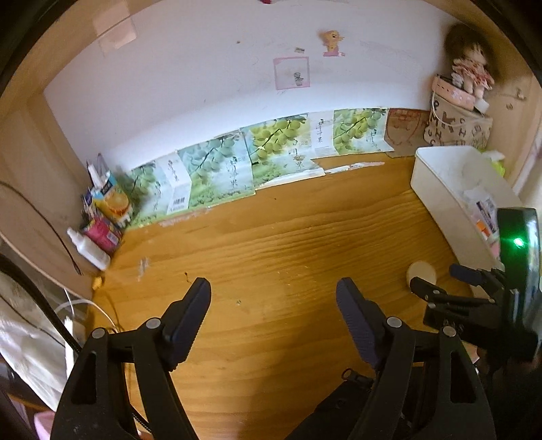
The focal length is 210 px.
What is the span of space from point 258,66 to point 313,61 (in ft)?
0.358

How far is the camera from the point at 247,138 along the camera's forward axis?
428 millimetres

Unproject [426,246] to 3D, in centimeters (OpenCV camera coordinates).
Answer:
(26.3, 3.5, 28.0)

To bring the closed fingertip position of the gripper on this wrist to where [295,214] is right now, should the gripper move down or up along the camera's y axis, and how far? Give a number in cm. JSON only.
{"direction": "up", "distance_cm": 5.6}

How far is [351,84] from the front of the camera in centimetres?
35.1

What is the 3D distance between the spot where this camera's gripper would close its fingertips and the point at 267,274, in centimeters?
18.1

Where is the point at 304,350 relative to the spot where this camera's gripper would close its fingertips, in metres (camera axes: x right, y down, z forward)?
(0.043, 0.125, 0.101)

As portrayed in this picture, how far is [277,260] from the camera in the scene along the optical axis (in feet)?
1.045

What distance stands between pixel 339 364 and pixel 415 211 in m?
0.297

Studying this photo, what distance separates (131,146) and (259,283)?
40.6 centimetres

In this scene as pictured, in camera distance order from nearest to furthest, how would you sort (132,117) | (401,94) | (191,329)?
(191,329) < (132,117) < (401,94)

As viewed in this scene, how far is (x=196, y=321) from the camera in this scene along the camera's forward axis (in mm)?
91

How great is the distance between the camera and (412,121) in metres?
0.427

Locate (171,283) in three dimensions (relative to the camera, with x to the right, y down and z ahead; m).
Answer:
(-0.172, 0.098, 0.322)

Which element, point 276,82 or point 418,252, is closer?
point 418,252

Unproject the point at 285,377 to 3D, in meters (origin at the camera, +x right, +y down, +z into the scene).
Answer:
(0.017, 0.191, 0.213)

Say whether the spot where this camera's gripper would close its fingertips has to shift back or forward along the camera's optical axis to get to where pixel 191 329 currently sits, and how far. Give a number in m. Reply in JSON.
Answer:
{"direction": "back", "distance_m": 0.047}

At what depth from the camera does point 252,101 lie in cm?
36.3

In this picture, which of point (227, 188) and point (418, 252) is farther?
point (227, 188)

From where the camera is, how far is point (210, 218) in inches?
15.64

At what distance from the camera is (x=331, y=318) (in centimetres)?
25.1

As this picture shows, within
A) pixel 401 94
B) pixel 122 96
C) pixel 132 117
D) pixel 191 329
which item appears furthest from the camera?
pixel 401 94

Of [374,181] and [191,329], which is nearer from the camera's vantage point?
[191,329]

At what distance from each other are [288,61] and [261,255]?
0.365 metres

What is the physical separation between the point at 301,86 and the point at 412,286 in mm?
399

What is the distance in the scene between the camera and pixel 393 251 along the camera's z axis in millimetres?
290

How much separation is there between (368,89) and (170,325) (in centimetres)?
52.2
